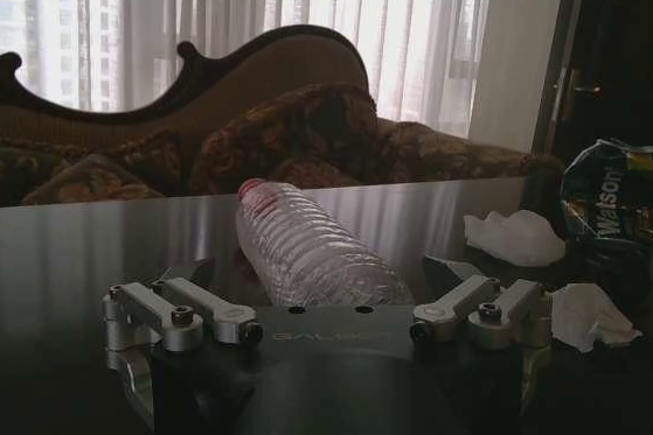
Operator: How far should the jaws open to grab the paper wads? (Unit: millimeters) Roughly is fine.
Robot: 44 millimeters
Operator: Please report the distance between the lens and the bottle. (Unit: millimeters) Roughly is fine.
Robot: 244 millimeters
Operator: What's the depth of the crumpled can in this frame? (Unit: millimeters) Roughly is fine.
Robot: 436 millimeters
